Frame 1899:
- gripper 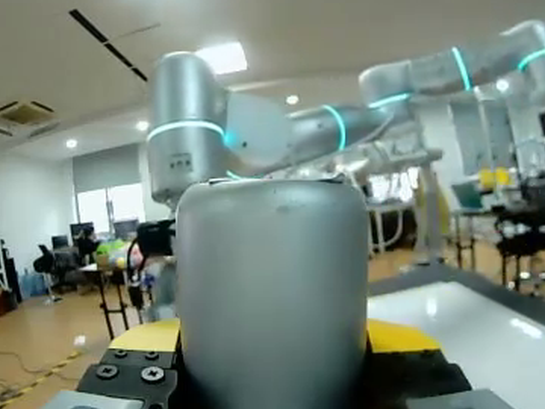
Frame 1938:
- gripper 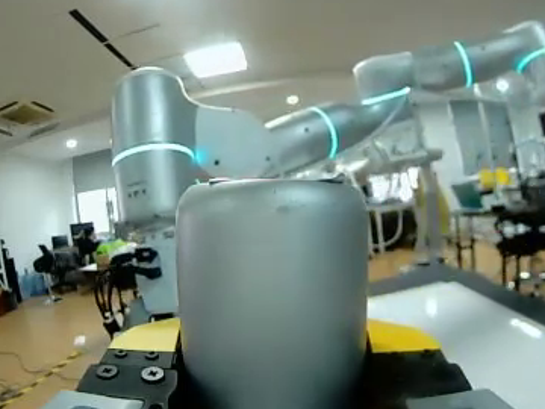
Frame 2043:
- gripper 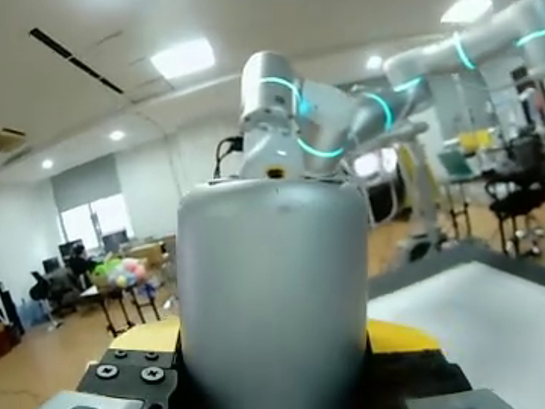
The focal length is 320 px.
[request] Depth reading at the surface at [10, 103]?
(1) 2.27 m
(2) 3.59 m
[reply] 1
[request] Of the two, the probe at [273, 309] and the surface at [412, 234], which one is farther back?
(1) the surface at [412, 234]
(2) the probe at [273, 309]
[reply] 1
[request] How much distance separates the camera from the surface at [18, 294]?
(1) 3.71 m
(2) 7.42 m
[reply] 1
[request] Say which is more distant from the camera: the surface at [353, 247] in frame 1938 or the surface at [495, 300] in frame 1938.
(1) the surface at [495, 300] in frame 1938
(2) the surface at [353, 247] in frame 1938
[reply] 1
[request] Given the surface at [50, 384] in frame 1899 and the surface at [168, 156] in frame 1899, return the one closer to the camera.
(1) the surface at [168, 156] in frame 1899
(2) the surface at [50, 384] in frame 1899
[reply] 1
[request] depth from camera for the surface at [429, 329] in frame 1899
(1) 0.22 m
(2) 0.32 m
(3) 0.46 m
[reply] 3
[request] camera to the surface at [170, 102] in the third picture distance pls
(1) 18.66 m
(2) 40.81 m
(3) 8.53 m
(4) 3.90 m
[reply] 4
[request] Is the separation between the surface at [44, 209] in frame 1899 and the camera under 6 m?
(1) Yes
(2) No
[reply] 1
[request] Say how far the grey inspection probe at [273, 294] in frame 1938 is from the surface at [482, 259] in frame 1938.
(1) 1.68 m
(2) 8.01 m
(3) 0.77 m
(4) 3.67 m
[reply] 4
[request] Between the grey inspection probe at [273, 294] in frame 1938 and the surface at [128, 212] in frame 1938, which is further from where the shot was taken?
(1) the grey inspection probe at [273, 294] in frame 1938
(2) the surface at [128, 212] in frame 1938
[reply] 2
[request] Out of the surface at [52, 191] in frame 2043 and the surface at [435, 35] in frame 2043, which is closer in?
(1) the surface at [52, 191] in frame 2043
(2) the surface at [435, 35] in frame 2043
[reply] 2
